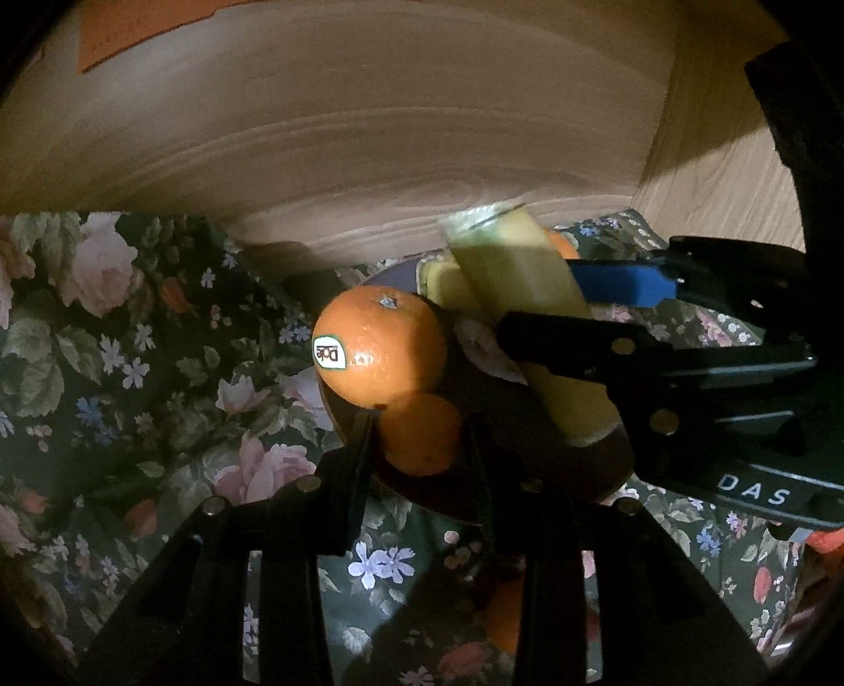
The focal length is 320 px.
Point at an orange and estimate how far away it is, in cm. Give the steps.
Location: (379, 344)
Edge pixels: (315, 365), (437, 322)
Apparent span = √((437 - 315)² + (365 - 322)²) = 129 px
Actual span ≈ 5.6 cm
Distance from the camera = focal length · actual span / apparent span = 320 · 5.6 / 129 = 13.9 cm
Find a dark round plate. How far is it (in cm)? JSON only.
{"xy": [590, 473], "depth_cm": 12.9}
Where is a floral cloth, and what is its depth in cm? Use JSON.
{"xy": [159, 379], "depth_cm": 11.5}
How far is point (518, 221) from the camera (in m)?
0.11
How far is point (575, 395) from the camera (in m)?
0.12
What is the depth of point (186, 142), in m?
0.12
